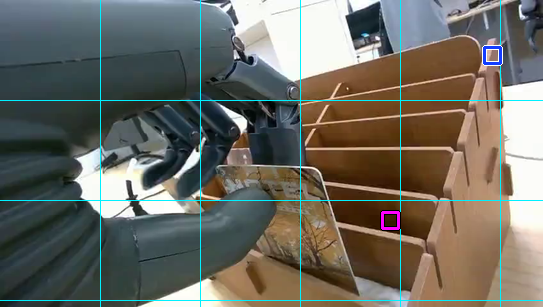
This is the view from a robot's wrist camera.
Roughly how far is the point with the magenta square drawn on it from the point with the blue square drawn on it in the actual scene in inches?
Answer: ~4.4 inches
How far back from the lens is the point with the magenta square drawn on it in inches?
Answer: ~5.6 inches
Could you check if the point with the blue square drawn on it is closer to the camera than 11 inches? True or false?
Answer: true
